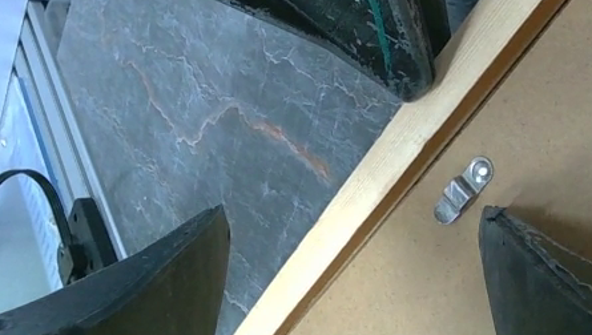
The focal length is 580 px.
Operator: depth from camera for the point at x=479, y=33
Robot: The image puts the point at x=479, y=33 at a depth of 5.5in.
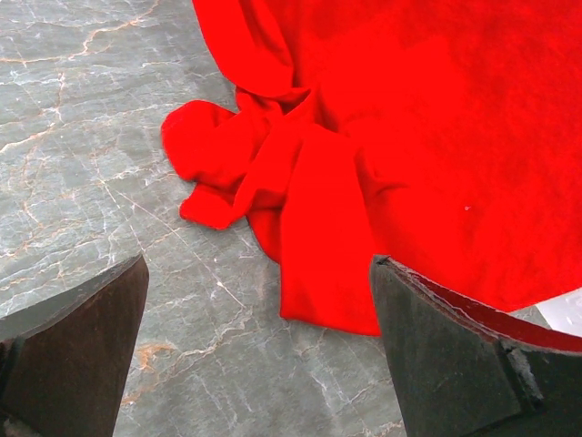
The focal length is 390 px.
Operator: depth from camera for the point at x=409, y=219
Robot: The image puts the point at x=409, y=219 at a depth of 9.3in.
